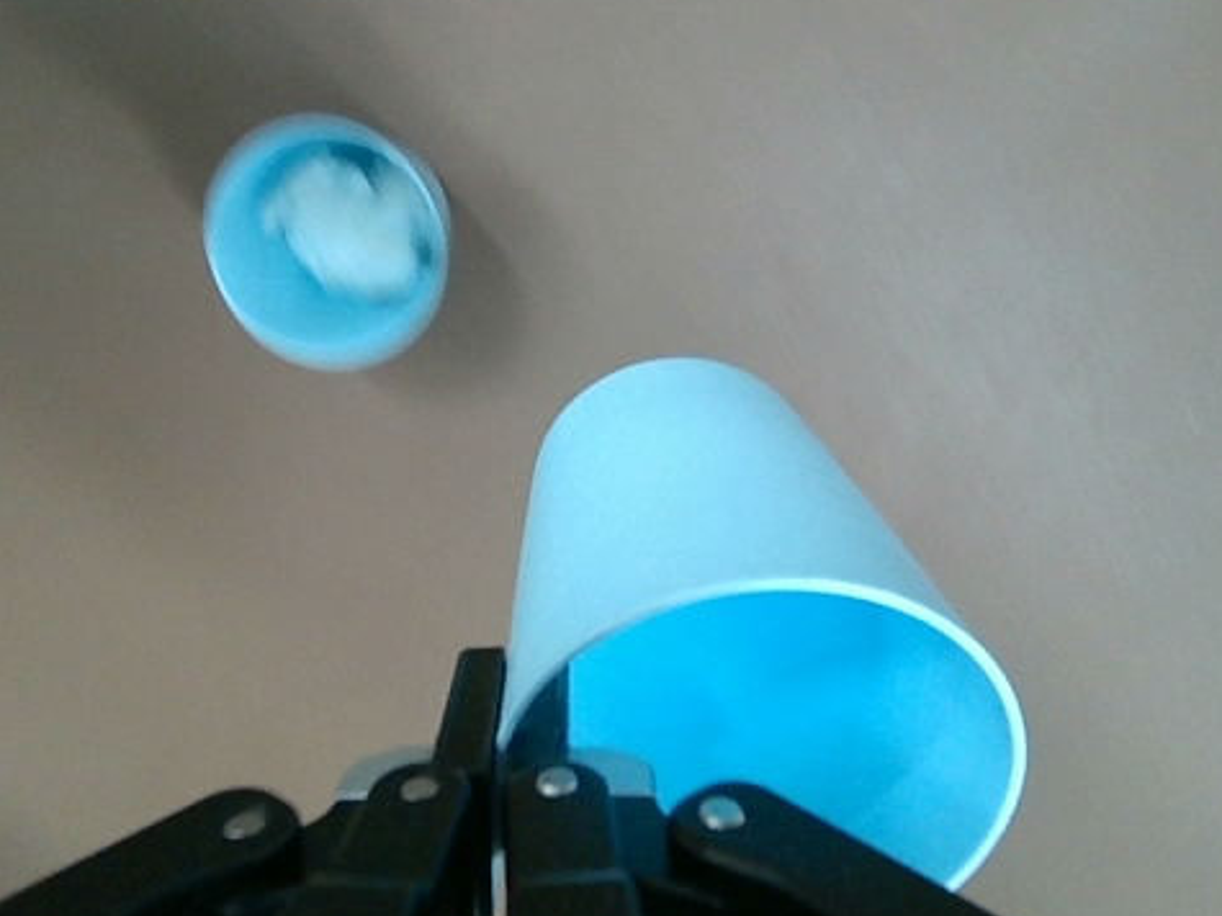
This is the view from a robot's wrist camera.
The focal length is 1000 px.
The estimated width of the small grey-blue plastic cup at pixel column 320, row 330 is 9 cm.
